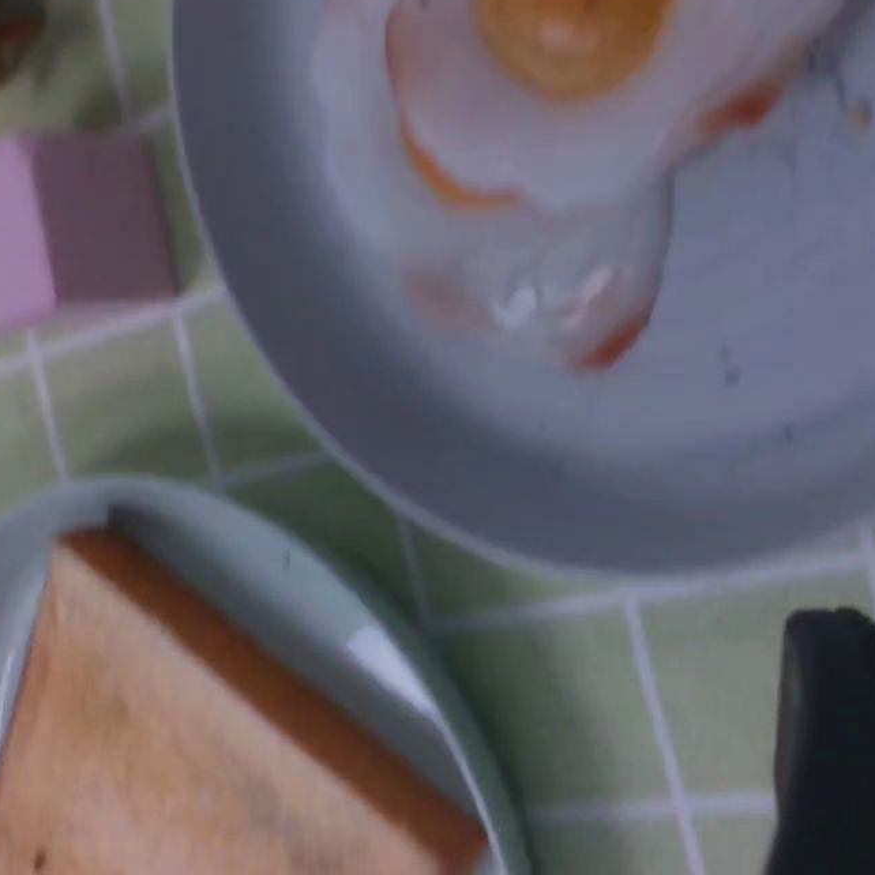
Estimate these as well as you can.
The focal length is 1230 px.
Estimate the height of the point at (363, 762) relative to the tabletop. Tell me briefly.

It's 1.6 cm up.

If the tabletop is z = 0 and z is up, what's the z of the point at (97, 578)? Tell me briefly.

It's 2.2 cm up.

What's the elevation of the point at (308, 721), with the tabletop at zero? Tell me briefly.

It's 1.7 cm up.

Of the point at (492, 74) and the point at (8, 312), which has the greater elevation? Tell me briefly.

It's the point at (8, 312).

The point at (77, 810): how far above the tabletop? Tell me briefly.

It's 2.0 cm up.

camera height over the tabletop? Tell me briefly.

It's 21.9 cm up.

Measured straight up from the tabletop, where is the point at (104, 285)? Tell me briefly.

Its height is 2.8 cm.

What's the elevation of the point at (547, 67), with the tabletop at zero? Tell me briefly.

It's 1.6 cm up.

